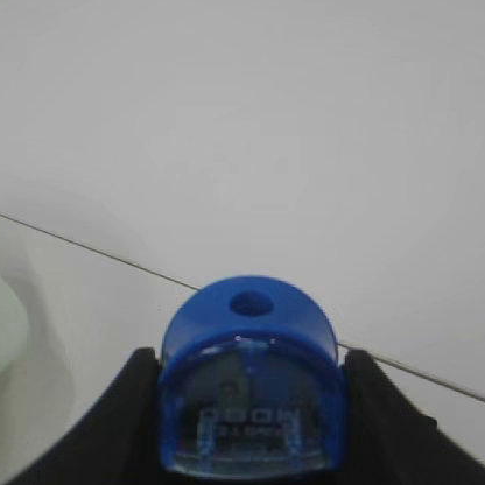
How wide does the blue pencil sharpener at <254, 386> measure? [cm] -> Just about 3.3 centimetres.
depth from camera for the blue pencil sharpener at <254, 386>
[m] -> I'd say 0.102 metres.
